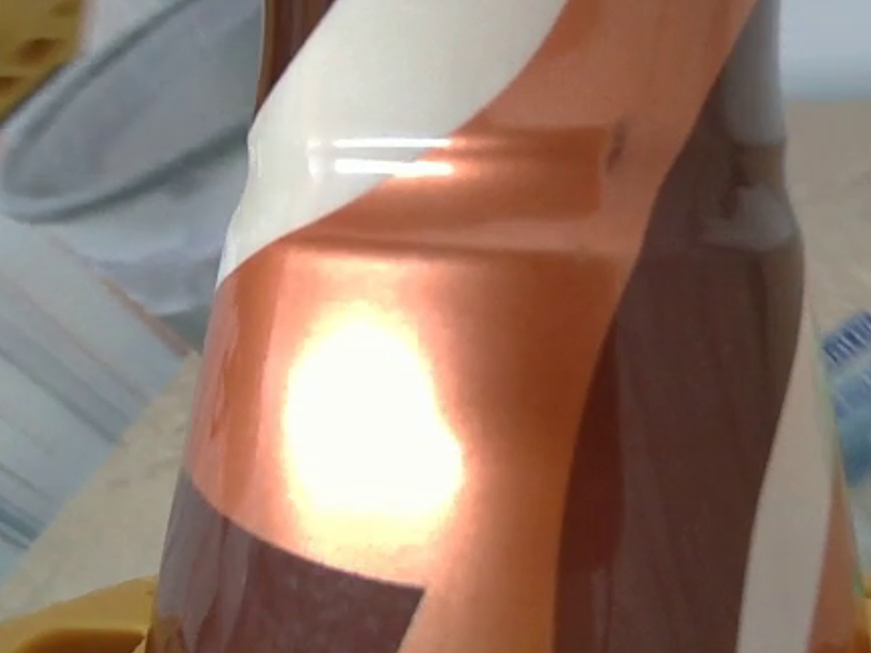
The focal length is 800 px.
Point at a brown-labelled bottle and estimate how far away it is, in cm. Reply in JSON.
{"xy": [511, 523], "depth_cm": 5.2}
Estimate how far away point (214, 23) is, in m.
0.483
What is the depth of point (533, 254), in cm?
5.5
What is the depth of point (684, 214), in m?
0.058
